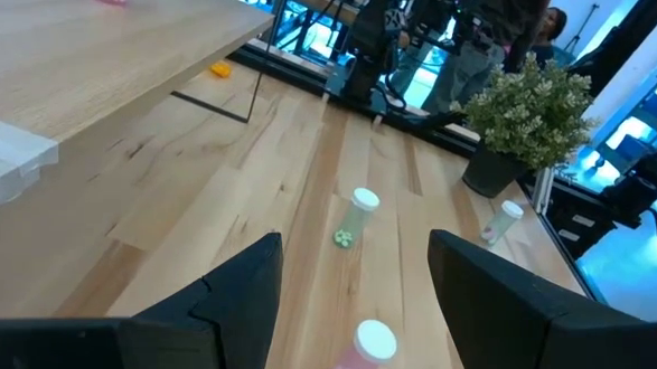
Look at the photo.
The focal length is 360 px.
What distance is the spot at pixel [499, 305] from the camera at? 71 millimeters
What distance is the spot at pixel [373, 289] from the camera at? 348 millimeters
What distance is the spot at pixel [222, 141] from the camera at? 447 millimeters
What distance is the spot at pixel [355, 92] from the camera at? 686 millimeters
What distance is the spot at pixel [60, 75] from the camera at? 167 millimeters
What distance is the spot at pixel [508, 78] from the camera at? 533 millimeters
